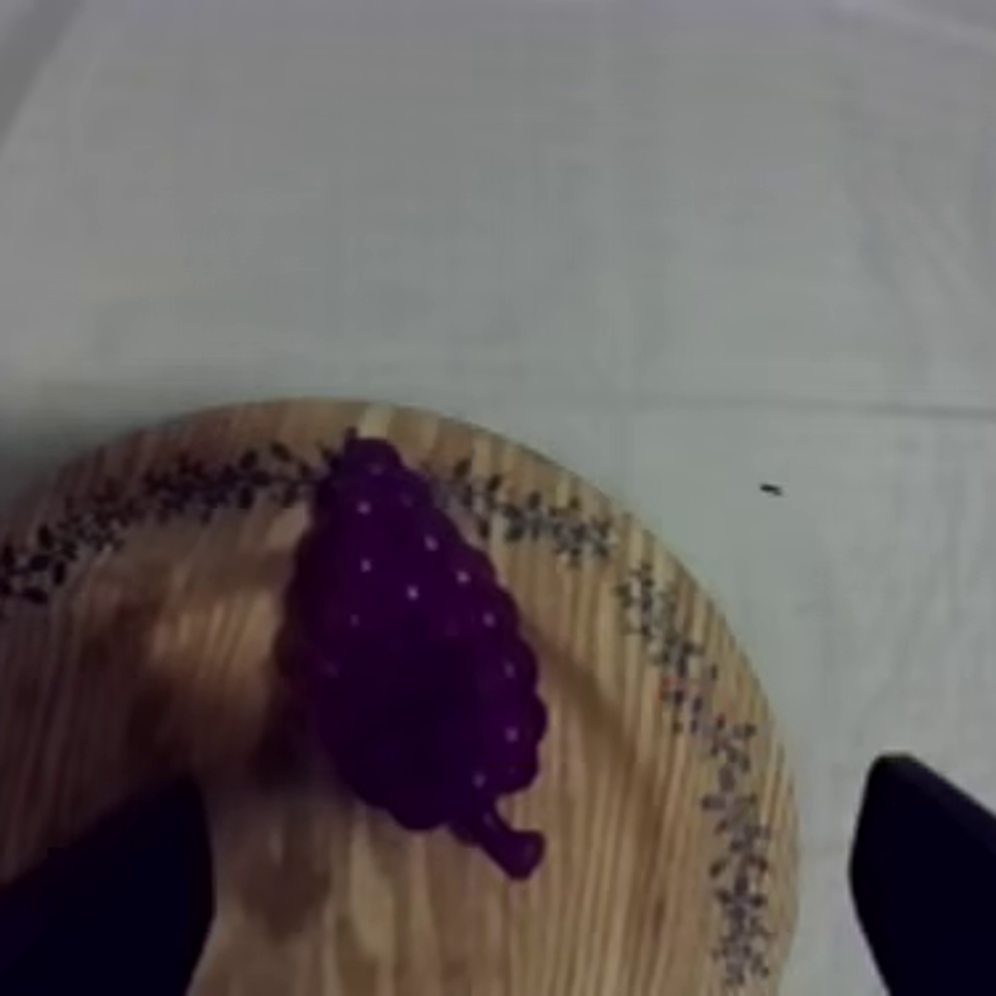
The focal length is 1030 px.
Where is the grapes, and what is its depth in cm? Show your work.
Pixel: (411, 650)
Edge pixels: (316, 744), (513, 605)
Apparent size = sqrt((513 - 316)^2 + (744 - 605)^2) = 241 px
Real size: about 8.5 cm
Depth = focal length * real size / apparent size = 1030 * 8.5 / 241 = 36.3 cm
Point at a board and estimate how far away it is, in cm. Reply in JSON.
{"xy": [19, 692], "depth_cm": 32.0}
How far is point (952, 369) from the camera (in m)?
0.425
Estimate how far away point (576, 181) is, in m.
0.407
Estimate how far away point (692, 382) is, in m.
0.399
